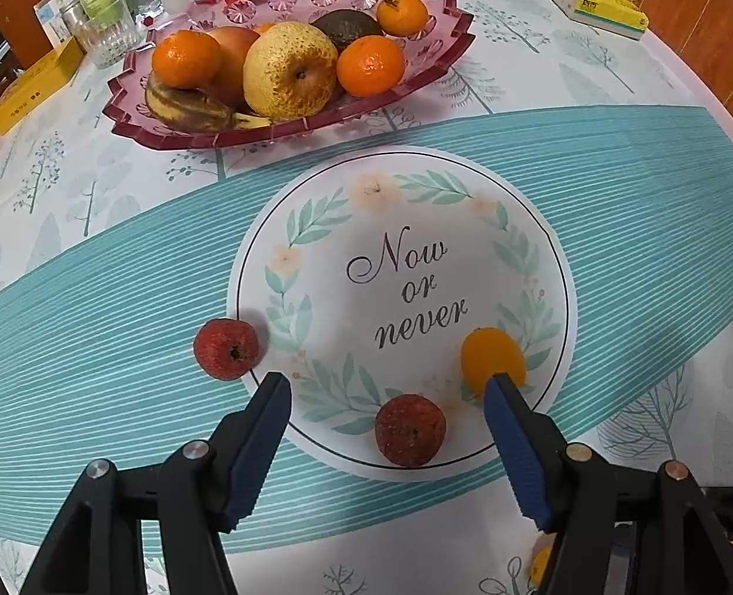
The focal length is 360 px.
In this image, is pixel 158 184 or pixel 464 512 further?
pixel 158 184

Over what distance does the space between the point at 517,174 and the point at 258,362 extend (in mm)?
205

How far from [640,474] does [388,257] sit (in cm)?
16.5

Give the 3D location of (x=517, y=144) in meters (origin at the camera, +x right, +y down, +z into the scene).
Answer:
(0.111, -0.113, 0.232)

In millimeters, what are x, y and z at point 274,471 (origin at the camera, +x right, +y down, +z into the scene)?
(-48, 89, 165)

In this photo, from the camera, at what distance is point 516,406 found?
0.306 ft

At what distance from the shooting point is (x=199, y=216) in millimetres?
218

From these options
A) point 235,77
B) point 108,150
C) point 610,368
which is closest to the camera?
point 610,368

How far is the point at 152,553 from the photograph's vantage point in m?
0.145

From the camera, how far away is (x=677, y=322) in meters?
0.181

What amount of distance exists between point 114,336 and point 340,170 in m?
0.186

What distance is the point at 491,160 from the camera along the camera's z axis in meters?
0.227

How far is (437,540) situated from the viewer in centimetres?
15.0

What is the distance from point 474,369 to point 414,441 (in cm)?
4.4

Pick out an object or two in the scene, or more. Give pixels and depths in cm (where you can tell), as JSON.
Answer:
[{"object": "small orange fruit", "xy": [493, 358], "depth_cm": 15.7}, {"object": "dark red fruit", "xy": [410, 429], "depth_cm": 14.6}, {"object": "pink glass fruit tray", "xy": [443, 48]}]

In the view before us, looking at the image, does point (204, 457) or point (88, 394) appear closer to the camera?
point (204, 457)

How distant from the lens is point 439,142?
0.765 ft

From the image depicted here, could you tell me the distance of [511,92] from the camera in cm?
25.4
